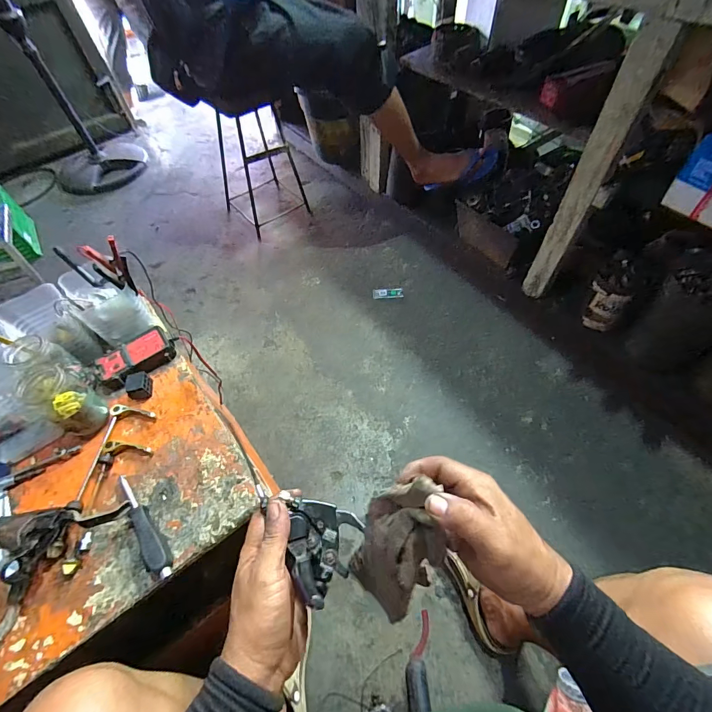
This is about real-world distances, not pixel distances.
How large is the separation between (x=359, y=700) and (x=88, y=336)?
2.663 feet

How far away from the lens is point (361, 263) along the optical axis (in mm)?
1374

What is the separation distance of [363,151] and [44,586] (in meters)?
1.528

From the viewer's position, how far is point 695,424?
3.100ft

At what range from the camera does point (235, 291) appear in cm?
133.1

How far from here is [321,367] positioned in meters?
1.130

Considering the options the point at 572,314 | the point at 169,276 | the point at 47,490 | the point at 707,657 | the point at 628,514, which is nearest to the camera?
the point at 707,657

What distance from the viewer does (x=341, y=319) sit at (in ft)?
4.040

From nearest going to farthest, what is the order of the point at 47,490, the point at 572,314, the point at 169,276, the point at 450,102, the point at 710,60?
the point at 47,490 → the point at 710,60 → the point at 572,314 → the point at 169,276 → the point at 450,102

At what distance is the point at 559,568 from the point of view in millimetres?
297

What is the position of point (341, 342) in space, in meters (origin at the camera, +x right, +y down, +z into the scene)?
(-0.045, -0.043, 1.177)

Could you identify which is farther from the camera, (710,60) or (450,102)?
(450,102)

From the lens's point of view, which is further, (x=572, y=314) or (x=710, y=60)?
(x=572, y=314)

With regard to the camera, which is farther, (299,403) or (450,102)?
(450,102)

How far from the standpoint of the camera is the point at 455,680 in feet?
2.339

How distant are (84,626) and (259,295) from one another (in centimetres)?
103.5

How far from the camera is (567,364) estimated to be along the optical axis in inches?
42.96

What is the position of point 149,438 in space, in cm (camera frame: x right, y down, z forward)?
(-29.0, 11.5, 52.5)

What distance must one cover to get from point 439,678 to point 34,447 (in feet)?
2.644

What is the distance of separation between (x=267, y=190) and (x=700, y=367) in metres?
1.617

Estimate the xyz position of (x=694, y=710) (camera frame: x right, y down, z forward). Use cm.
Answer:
(23.2, 24.3, 25.7)

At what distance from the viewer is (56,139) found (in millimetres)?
1908

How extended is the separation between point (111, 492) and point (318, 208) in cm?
137.4
